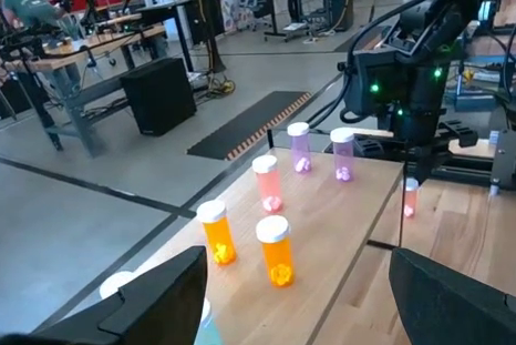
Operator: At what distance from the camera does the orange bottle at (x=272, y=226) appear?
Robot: ~11.4 inches
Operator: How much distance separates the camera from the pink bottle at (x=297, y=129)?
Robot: ~17.5 inches
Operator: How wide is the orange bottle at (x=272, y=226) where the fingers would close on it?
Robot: ~0.9 inches
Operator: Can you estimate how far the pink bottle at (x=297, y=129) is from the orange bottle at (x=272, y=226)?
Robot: ~7.6 inches
